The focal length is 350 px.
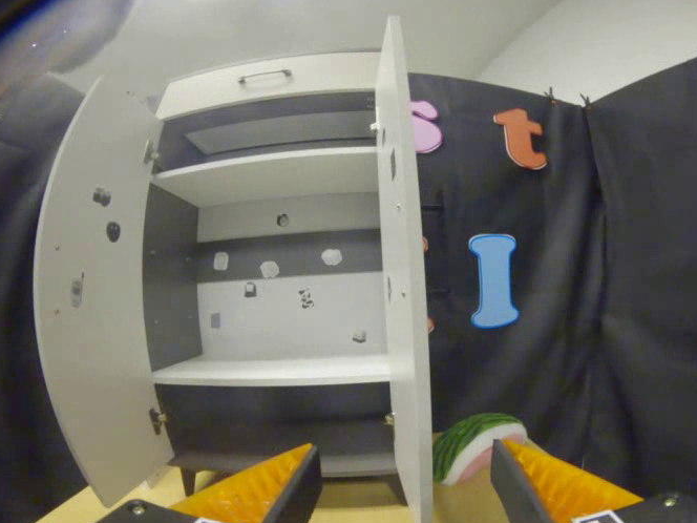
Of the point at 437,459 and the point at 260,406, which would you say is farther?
the point at 260,406

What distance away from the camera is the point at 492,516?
0.443m

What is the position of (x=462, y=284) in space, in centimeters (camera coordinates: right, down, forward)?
(32.4, 6.9, 91.7)

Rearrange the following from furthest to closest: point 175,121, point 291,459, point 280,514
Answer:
point 175,121 → point 291,459 → point 280,514

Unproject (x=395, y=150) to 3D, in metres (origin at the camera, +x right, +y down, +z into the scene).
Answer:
(0.048, -0.143, 0.359)

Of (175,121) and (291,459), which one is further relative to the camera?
(175,121)

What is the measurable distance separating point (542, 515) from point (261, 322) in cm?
81.3

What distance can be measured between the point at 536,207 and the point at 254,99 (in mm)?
893

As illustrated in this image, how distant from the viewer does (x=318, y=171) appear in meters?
0.682

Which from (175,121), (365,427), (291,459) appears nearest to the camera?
(291,459)

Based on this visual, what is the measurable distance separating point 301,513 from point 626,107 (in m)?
1.465

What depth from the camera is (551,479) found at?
0.083 metres

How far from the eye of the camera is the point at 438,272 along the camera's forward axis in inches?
36.23

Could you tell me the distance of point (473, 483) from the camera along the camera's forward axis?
22.50 inches

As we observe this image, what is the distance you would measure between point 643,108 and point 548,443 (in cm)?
144.7

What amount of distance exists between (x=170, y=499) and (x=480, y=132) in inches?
58.33

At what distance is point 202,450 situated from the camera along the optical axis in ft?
2.001

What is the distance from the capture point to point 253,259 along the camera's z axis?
2.730 feet

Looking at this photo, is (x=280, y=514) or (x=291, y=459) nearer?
(x=280, y=514)

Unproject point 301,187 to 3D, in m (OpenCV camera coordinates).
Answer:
(-0.112, -0.198, 0.771)

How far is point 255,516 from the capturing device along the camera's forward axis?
0.077 meters

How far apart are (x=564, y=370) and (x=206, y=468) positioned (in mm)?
1098

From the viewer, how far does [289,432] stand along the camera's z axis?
753 mm
